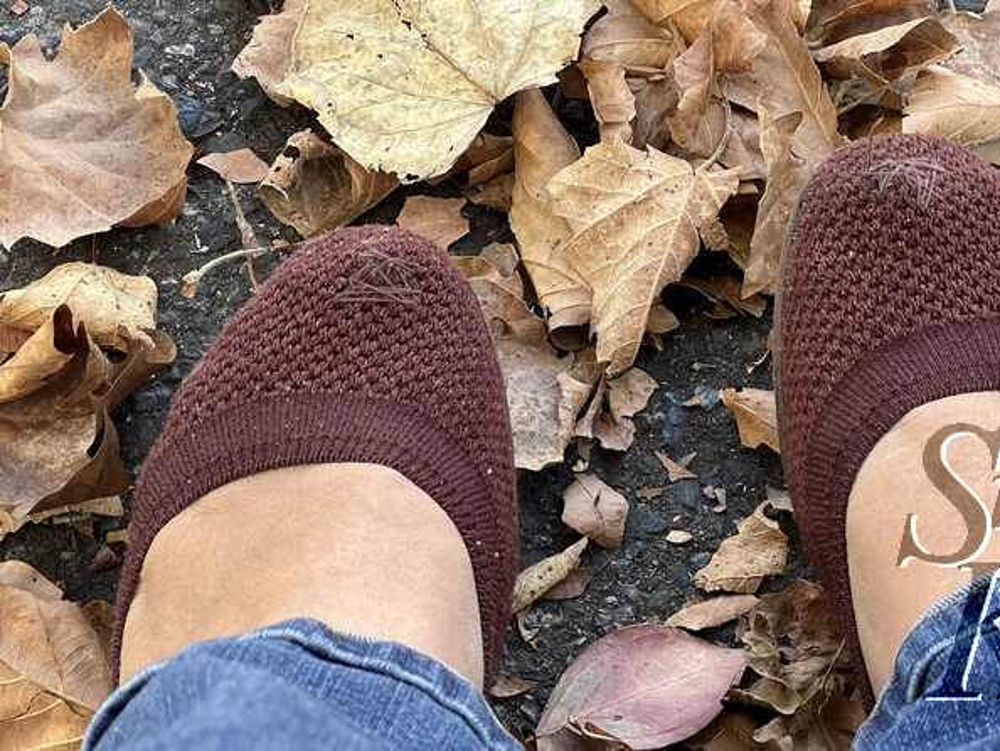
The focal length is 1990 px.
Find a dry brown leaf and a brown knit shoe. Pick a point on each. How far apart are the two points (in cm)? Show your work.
Dry brown leaf: at (539, 211), depth ~ 55.8 cm
Brown knit shoe: at (933, 319), depth ~ 51.8 cm
Gap in the image plane ~ 10.9 cm
Depth gap = 55.8 - 51.8 = 4.0 cm
Distance = sqrt(gap in the image plane**2 + depth gap**2) = sqrt(10.9**2 + 4.0**2) = 11.6 cm
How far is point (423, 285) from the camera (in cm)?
52.5
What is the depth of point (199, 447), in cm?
51.0
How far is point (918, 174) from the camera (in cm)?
52.5
